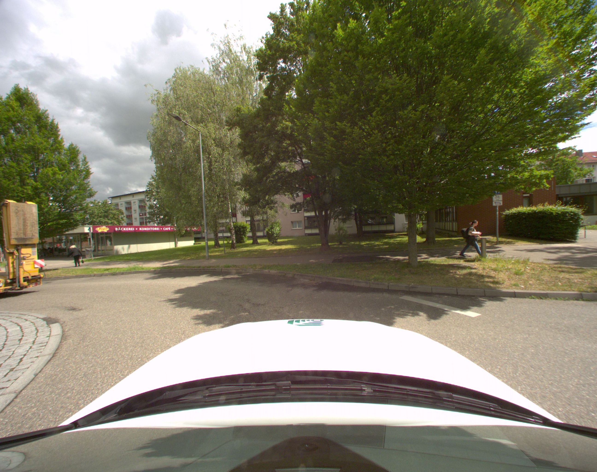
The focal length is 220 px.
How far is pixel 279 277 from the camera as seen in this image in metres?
8.30

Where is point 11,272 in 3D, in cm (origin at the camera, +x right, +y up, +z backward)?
(-1100, -142, -843)

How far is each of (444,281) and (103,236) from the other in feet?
112

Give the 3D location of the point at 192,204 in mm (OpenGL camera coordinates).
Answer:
(-8110, 2190, -16482)

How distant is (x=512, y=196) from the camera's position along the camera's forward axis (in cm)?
1566

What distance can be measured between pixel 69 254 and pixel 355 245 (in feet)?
68.4

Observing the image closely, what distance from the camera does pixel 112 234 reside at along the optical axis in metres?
25.7

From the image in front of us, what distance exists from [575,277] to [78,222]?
2313 cm

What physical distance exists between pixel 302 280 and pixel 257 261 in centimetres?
523

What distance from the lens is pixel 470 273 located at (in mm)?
6403

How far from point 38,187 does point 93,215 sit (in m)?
61.2

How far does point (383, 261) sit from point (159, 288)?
337 inches

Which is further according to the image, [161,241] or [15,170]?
[161,241]

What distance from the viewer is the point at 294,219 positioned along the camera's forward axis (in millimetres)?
38361

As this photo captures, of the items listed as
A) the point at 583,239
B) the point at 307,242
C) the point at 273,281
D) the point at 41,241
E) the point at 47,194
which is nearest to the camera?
the point at 273,281

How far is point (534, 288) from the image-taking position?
4675 millimetres

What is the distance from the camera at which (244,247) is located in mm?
21741

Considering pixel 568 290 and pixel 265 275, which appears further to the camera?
pixel 265 275

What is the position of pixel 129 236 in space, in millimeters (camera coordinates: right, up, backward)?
(-21075, -257, -27177)

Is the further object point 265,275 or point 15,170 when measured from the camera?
point 15,170

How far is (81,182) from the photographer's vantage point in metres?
14.4

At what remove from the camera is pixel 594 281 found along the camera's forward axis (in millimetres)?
4967

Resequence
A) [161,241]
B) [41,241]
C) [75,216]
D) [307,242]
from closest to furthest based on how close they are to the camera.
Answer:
[41,241] < [75,216] < [307,242] < [161,241]
